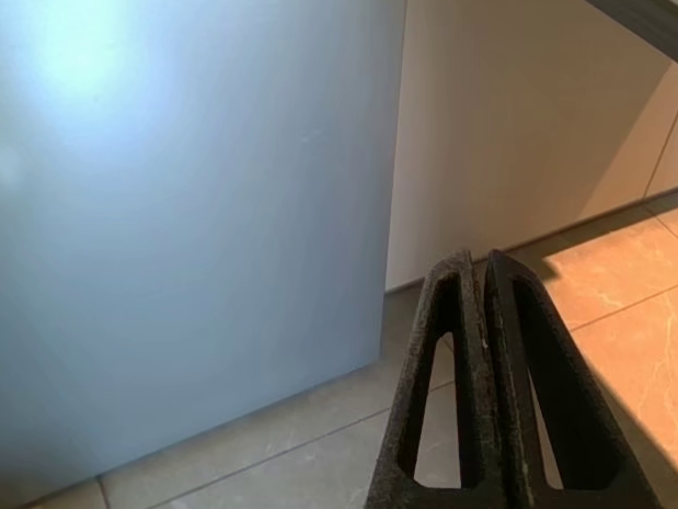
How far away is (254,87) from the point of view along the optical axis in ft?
2.345

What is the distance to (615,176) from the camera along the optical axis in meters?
1.206

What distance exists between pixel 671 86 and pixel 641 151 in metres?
0.127

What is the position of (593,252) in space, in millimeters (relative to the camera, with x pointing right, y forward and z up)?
(497, 1332, 3)

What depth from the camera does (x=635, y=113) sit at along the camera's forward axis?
1.117 m

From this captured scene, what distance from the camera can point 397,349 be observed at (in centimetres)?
116.6

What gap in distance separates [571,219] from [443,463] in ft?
1.669

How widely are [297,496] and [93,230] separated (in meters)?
0.492

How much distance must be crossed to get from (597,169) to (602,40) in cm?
25.9

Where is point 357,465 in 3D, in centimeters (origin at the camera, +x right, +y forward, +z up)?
(3.0, 103.9, -31.5)

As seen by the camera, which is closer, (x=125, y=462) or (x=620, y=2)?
(x=620, y=2)

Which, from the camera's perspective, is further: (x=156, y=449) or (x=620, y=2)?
(x=156, y=449)

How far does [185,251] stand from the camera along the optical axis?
31.99 inches

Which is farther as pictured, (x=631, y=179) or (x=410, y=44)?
(x=631, y=179)

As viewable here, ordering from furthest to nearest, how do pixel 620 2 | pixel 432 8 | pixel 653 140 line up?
pixel 653 140
pixel 432 8
pixel 620 2

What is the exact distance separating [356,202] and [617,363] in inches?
22.78

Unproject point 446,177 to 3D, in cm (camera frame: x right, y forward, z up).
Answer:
(15.8, 101.8, 11.1)

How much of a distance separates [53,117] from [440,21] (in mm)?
439

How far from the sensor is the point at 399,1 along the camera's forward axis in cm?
72.4

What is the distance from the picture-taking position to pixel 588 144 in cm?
111.3

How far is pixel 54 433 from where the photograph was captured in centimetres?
91.5

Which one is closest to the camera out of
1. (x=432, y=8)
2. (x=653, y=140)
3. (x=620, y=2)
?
(x=620, y=2)

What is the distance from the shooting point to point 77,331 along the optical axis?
82.3 cm
